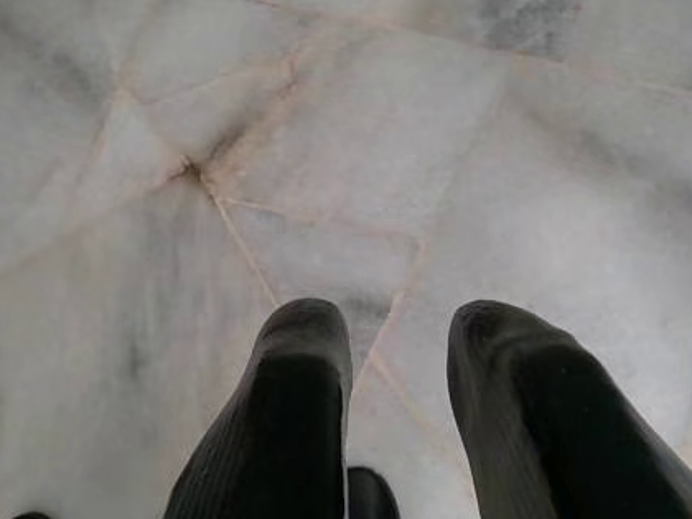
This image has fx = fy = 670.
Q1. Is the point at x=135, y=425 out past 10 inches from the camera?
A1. yep

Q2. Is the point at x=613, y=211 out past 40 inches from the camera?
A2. nope

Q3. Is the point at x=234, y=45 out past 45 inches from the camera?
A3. nope

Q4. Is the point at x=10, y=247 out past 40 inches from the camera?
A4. nope

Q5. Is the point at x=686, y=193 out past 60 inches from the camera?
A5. nope

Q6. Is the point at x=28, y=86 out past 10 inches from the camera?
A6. yep

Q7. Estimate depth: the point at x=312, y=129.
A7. From the viewpoint of this photo, the point at x=312, y=129 is 29.1 inches away.

